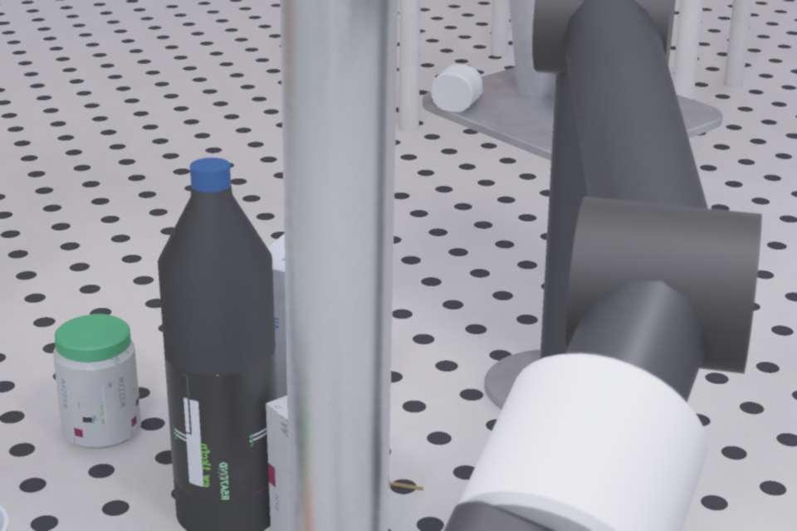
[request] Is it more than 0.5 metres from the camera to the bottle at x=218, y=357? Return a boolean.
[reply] true
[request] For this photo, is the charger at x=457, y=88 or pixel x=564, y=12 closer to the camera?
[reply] Pixel x=564, y=12.
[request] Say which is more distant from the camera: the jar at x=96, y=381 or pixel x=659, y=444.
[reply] I'd go with the jar at x=96, y=381.
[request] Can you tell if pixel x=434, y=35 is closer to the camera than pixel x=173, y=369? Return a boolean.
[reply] false
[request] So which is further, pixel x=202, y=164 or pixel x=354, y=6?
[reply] Pixel x=202, y=164 is farther.
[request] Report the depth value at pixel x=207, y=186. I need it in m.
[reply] About 1.070 metres.
